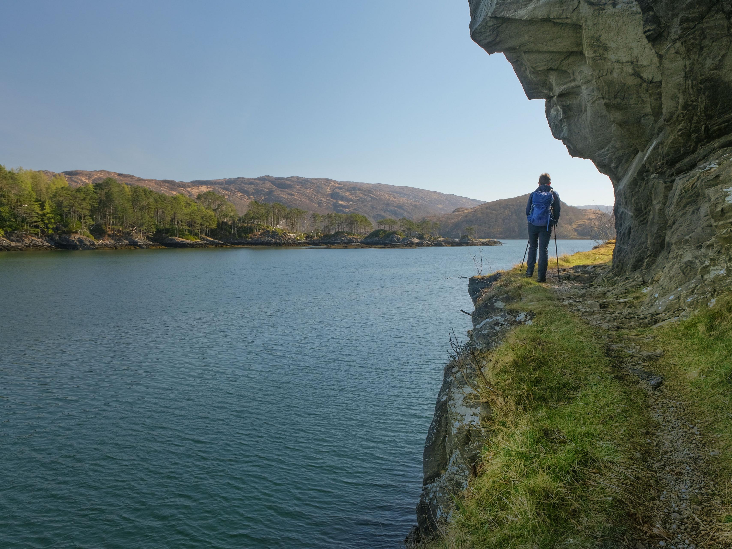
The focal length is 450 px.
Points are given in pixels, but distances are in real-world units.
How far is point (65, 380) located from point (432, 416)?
12560mm

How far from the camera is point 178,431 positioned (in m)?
12.0

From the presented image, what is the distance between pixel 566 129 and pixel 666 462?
1473 cm

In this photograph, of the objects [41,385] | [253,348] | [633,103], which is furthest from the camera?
[253,348]

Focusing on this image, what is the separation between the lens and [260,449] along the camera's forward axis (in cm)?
1113

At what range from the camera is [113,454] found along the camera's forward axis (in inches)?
427

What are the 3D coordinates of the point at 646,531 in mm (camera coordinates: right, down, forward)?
(2469, 2257, 3885)

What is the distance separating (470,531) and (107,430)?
10.8m

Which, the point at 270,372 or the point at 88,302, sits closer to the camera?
the point at 270,372

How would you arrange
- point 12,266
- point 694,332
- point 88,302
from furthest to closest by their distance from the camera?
1. point 12,266
2. point 88,302
3. point 694,332

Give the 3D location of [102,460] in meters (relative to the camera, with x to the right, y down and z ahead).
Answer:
(-6.17, 4.36, 10.57)

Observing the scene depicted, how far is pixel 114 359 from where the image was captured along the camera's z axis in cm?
1812

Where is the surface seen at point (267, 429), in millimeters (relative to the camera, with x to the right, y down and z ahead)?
(-2661, 4208, 12143)

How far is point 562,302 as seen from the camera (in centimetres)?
1080

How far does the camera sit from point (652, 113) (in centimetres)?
1138

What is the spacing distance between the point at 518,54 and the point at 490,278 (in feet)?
30.9

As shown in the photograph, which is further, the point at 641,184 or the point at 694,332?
the point at 641,184

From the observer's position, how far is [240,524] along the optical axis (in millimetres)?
8520

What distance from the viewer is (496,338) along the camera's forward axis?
8.69 metres

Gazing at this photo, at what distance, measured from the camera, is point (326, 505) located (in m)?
9.12

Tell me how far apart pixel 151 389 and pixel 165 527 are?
24.3ft

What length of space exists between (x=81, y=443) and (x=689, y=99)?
16.0 m

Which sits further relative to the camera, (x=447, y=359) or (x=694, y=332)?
(x=447, y=359)
